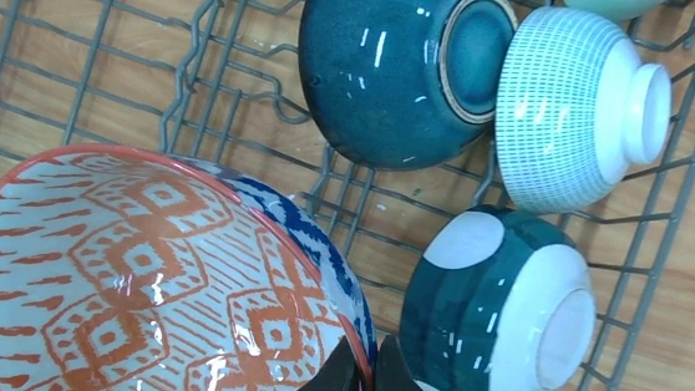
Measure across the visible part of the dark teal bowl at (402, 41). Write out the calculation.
Actual span ~ 9.7 cm
Opposite edges: (300, 75), (498, 75)
Span in the image = 498 - 300 = 198 px
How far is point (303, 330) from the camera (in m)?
0.17
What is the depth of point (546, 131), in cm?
25.2
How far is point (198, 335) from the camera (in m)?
0.18
